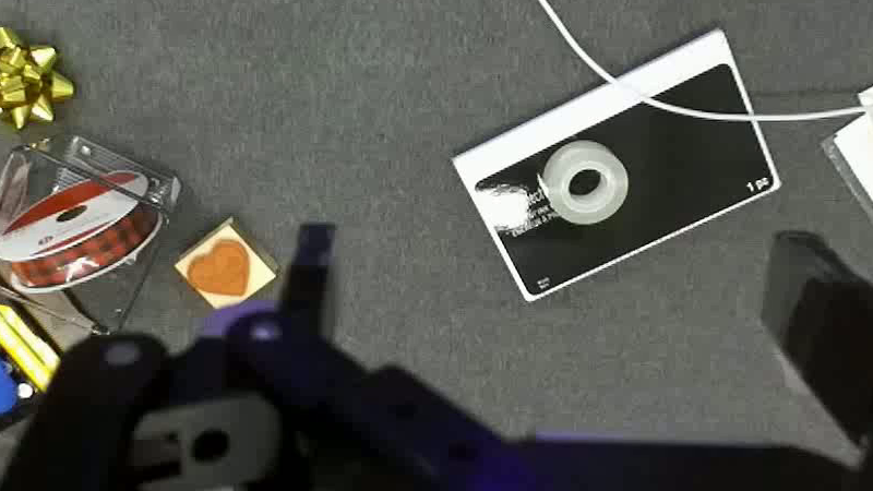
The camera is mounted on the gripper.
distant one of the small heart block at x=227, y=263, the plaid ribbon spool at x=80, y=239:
small heart block
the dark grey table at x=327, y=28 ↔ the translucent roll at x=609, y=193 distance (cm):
21.7
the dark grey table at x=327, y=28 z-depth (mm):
526
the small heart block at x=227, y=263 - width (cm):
5.3
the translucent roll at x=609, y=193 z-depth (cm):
53.8
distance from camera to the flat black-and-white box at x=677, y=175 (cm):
54.8
